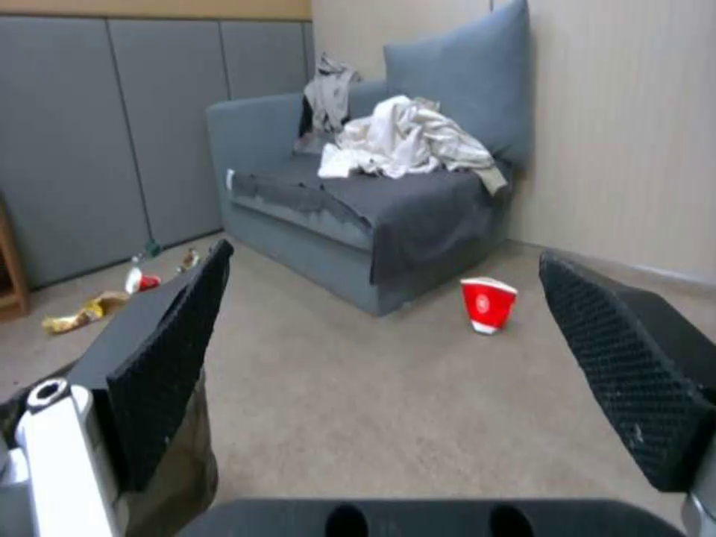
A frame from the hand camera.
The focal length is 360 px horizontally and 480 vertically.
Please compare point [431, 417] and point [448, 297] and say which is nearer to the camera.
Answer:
Point [431, 417].
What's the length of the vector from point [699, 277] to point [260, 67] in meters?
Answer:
Roughly 2.11 m.
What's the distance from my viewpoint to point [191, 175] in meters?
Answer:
Roughly 1.98 m.
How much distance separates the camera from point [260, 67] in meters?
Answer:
Roughly 2.10 m.
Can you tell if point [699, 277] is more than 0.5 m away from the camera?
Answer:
Yes.
